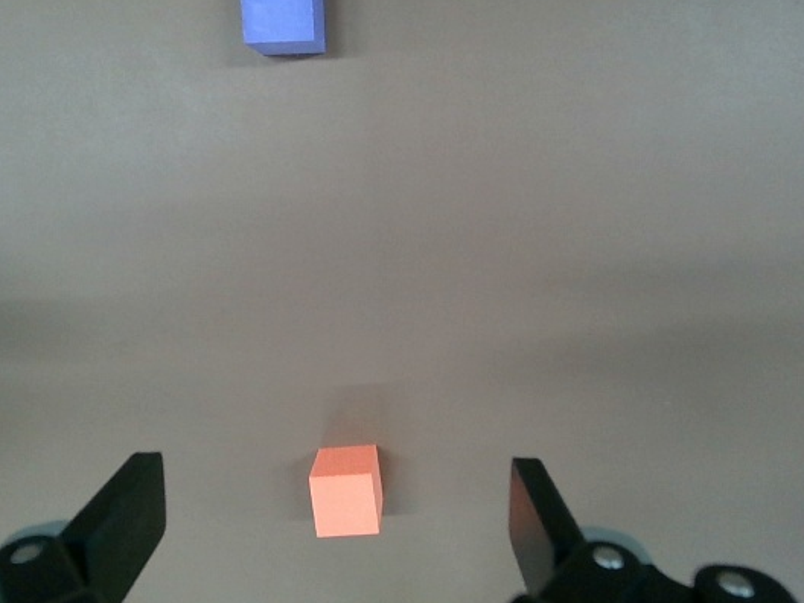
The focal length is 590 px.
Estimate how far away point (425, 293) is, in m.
0.577
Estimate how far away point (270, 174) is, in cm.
56.4
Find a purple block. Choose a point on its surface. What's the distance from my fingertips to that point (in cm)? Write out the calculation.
Where the fingertips would meet: pixel (342, 468), depth ≈ 16.4 cm
Purple block: pixel (280, 6), depth ≈ 48.0 cm
Ahead = object depth − fingertip depth = 48.0 − 16.4 = 31.6 cm
Right of the fingertips ≈ -7.1 cm
Down from the fingertips ≈ -26.2 cm
Total distance = √(ahead² + right² + down²) = √(31.6² + (-7.1)² + (-26.2)²) = 41.7 cm
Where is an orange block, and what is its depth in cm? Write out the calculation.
Pixel: (344, 492)
Edge pixels: (342, 447), (349, 537)
Apparent size = √((349 − 342)² + (537 − 447)²) = 90 px
Actual size ≈ 8.4 cm
Depth = focal length × actual size ÷ apparent size = 590 × 8.4 ÷ 90 = 55.1 cm
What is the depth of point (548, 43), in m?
0.531
